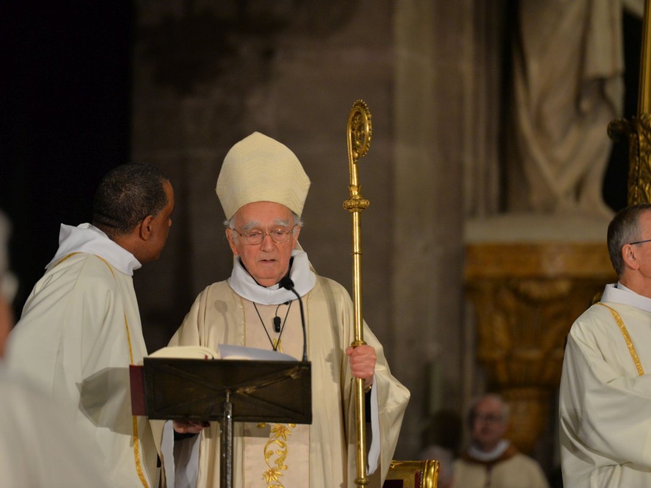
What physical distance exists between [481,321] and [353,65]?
6.40 feet

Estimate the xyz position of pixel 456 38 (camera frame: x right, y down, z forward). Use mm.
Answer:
(877, -1378, 15714)

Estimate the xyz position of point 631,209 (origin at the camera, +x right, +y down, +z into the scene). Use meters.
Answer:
(1.37, -0.15, 10.45)

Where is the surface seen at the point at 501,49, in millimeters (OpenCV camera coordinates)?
(1217, -1341, 16161)

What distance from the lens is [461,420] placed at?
49.4 ft

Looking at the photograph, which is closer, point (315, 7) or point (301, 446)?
point (301, 446)

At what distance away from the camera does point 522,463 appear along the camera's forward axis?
14.8 m

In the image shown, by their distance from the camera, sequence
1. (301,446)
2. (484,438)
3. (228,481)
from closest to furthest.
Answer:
(228,481)
(301,446)
(484,438)

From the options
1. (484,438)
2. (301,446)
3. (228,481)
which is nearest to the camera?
(228,481)

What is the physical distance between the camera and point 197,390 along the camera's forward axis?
7.98 m

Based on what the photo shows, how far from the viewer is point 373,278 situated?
14.5 m

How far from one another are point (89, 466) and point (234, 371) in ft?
10.6

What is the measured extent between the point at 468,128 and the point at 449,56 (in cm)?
54

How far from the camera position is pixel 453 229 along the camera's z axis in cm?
1554

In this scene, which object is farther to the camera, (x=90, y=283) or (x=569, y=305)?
(x=569, y=305)

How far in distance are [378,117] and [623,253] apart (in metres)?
4.55

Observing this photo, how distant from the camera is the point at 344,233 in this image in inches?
569

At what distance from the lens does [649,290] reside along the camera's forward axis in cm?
1036

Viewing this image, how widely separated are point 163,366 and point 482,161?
8367 millimetres

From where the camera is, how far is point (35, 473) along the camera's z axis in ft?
14.4

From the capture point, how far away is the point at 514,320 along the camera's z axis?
15.4m

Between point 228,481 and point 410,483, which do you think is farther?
point 410,483

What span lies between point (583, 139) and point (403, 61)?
1.55m
